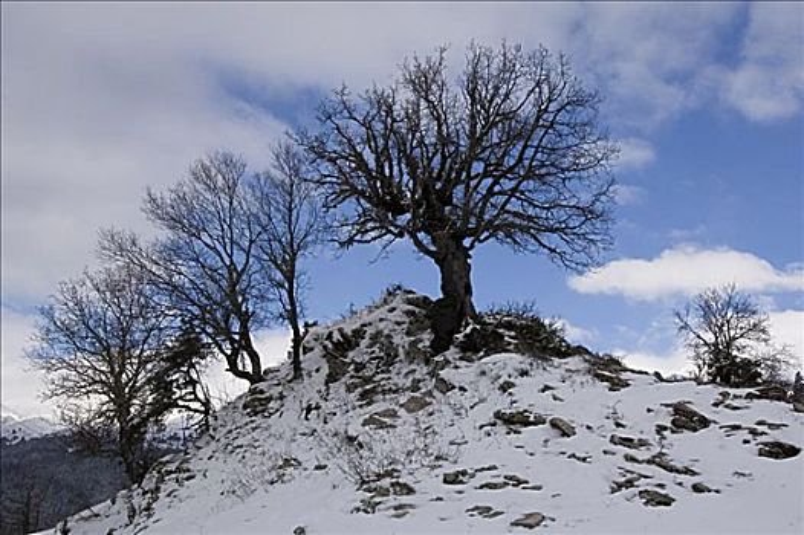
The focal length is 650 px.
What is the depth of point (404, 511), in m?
7.95
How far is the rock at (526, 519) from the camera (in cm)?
712.9
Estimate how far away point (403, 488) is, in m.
8.75
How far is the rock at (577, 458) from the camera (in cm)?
950.8
